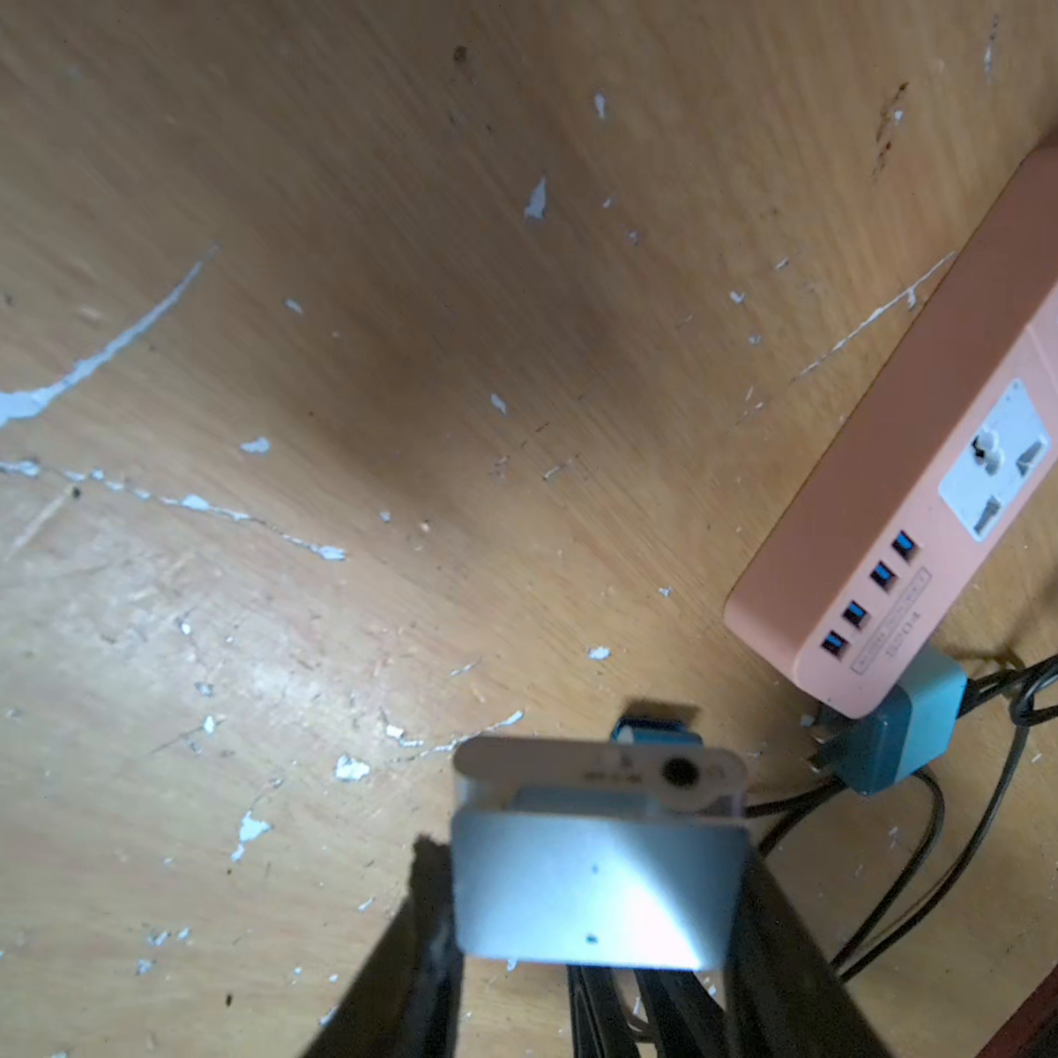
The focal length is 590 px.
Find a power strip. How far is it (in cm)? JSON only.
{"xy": [970, 413], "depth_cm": 15.2}
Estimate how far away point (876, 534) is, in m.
0.157
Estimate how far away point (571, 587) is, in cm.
15.8
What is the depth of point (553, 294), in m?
0.126
